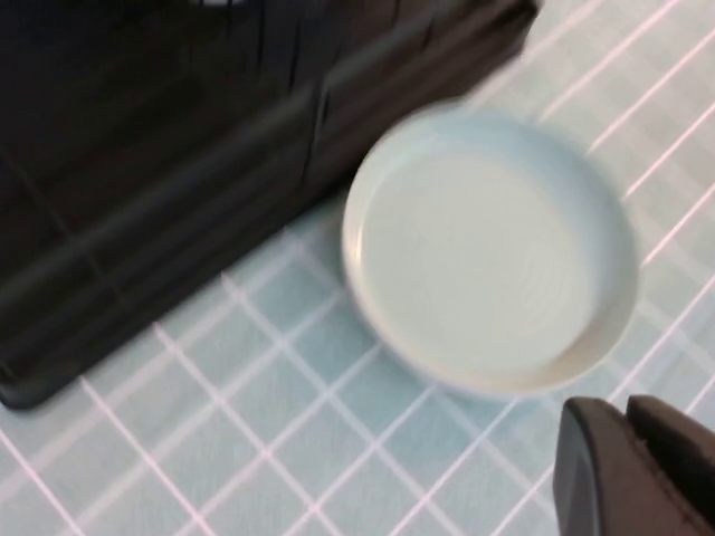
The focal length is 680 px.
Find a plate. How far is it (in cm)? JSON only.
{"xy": [492, 251], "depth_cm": 43.7}
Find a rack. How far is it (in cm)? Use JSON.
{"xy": [146, 168], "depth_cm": 42.3}
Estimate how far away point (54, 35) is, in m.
0.45
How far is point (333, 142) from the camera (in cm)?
41.5
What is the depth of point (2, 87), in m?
0.43
